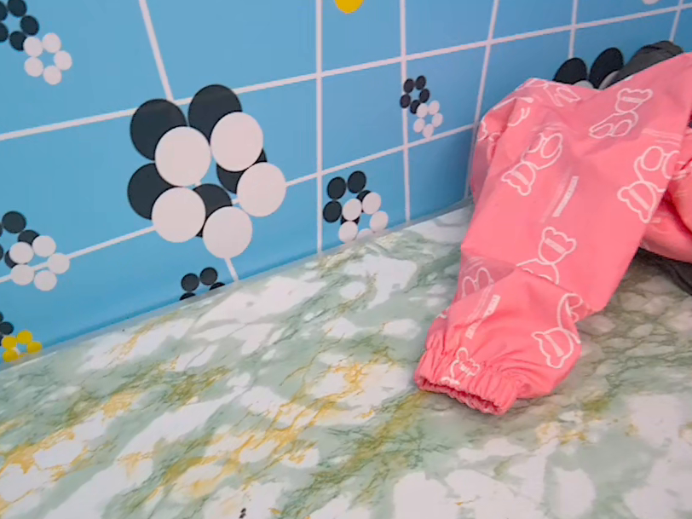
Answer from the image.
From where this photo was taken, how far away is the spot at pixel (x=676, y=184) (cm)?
Depth: 52.8 cm.
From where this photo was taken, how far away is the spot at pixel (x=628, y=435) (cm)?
Depth: 41.0 cm.
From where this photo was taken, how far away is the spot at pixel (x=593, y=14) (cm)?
Depth: 73.9 cm.
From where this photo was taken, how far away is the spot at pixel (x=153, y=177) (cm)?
Depth: 56.0 cm.
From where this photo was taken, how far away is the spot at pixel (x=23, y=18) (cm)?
Depth: 45.8 cm.
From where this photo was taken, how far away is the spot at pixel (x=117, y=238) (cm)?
Depth: 56.4 cm.
